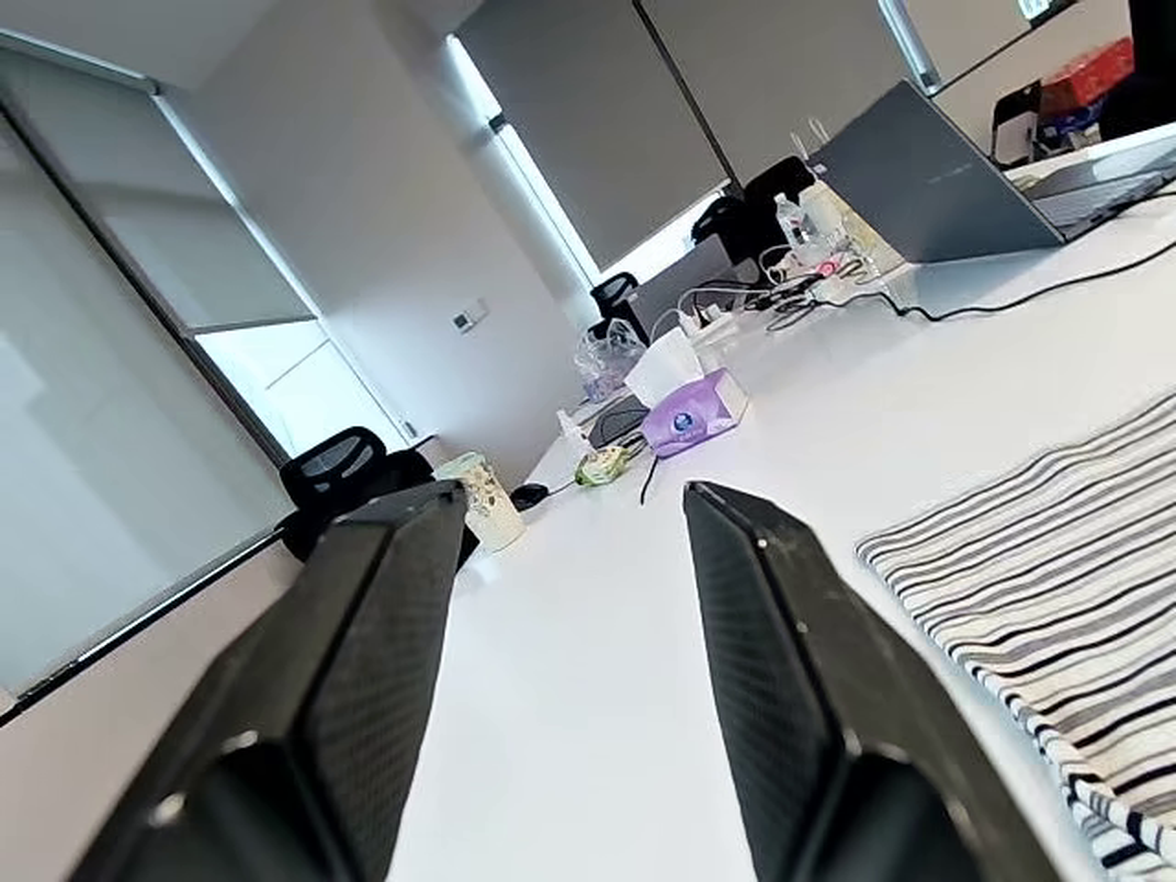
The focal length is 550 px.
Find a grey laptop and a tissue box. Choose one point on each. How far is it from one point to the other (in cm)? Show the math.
Grey laptop: at (901, 164), depth ~ 66.7 cm
Tissue box: at (708, 405), depth ~ 71.3 cm
Offset in the image plane ~ 35.9 cm
Depth offset = 71.3 - 66.7 = 4.6 cm
Total distance = sqrt(offset in the image plane**2 + depth offset**2) = sqrt(35.9**2 + 4.6**2) = 36.2 cm
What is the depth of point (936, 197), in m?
0.671
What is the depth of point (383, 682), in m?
0.067
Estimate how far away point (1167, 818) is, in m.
0.162
